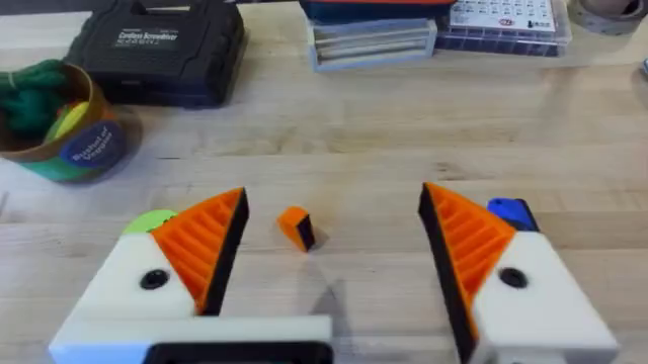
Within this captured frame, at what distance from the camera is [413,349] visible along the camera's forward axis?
1.246 feet

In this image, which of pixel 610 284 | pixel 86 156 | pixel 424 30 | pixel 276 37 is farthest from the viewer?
pixel 276 37

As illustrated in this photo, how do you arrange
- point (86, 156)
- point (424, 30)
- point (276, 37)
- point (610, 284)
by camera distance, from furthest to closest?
point (276, 37)
point (424, 30)
point (86, 156)
point (610, 284)

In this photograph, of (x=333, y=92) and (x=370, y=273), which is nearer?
(x=370, y=273)

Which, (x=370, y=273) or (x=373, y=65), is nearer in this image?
(x=370, y=273)

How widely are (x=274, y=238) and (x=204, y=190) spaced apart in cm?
11.7

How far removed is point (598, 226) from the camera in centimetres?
42.8

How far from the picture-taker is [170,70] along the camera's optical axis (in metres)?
0.497

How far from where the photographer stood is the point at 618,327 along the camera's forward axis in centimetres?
37.9

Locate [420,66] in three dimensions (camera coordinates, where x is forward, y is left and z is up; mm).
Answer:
(557, -139, 167)

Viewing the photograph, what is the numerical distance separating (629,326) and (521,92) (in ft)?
1.021

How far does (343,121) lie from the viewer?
517 mm

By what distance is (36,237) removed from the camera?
1.512 feet

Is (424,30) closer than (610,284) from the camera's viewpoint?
No

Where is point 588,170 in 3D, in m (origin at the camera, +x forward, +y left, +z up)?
(0.463, -0.326, 0.008)

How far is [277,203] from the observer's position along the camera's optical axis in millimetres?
464

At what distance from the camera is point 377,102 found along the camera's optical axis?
530 millimetres

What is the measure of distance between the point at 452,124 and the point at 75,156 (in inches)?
18.73

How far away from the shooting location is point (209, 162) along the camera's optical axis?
498 mm

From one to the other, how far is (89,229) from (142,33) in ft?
0.932

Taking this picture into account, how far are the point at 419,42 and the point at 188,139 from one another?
361mm

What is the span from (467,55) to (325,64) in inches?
8.50

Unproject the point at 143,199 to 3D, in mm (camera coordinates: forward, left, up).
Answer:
(477, 239, -30)
